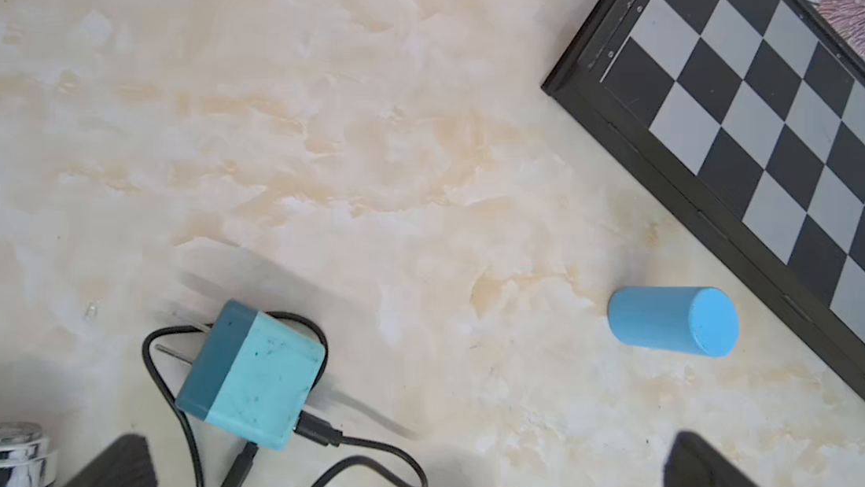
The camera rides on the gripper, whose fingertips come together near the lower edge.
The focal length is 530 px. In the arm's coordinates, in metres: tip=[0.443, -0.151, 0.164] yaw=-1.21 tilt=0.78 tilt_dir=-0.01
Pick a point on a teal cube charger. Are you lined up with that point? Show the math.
Teal cube charger: pixel (252, 383)
Where the gripper would land if lowered straight down: (307, 380)
Offset right in the picture ≈ -0.021 m
Offset up in the picture ≈ 0.001 m
Picture right, in the arm's axes = (cos(yaw), sin(yaw)) = (cos(-1.21), sin(-1.21)) = (0.353, -0.936)
Picture up, in the arm's axes = (-sin(yaw), cos(yaw)) = (0.936, 0.353)
Move = offset right * picture right + offset up * picture up = -0.021 * (0.353, -0.936) + 0.001 * (0.936, 0.353) = (-0.006, 0.020) m
New position = tip + move = (0.443, -0.151) + (-0.006, 0.020) = (0.437, -0.131) m
Length of the move = sqrt((-0.006)^2 + 0.020^2) = 0.021 m
Lined up (within 0.02 m)? 0.021 >= 0.02, so no
